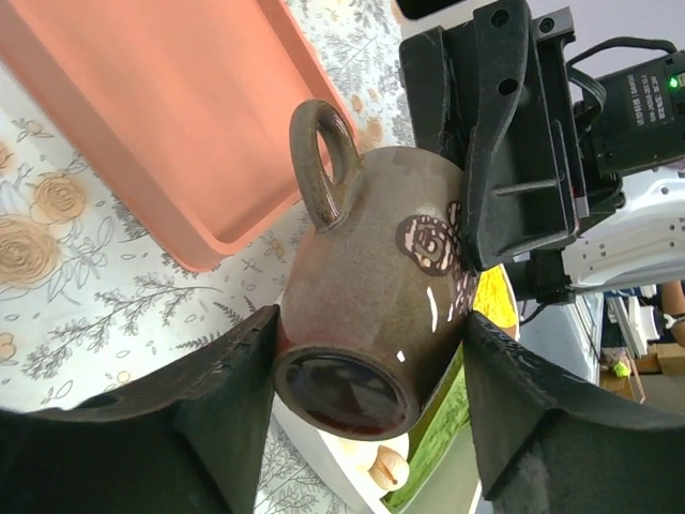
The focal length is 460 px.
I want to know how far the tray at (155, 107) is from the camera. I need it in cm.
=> Roughly 33.2 cm.
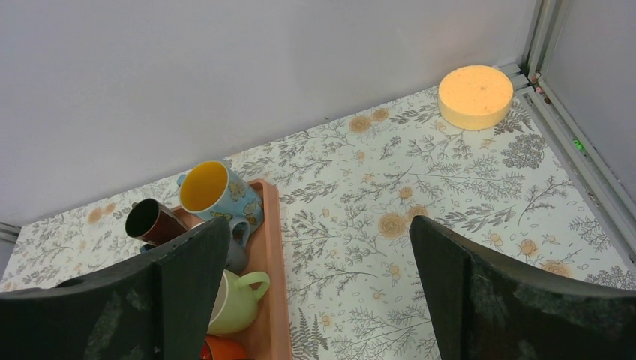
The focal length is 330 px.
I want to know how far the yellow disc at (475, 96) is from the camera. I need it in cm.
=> Roughly 48.9 cm.
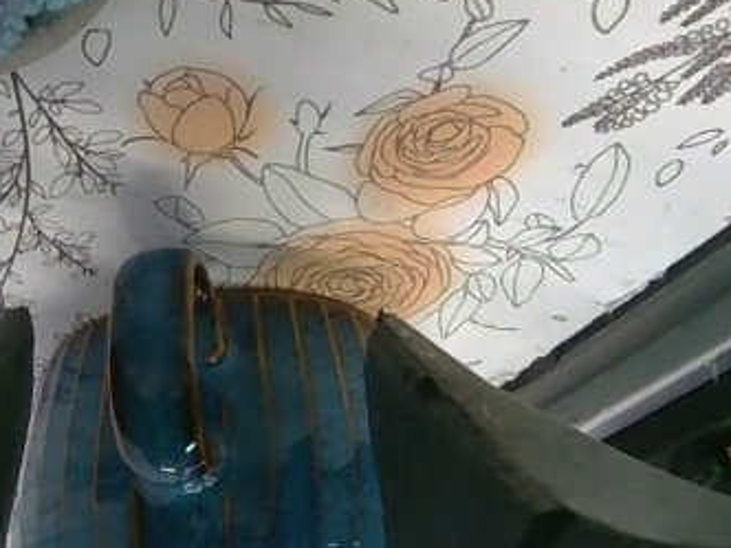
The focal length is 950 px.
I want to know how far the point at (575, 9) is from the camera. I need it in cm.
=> Roughly 13.2 cm.
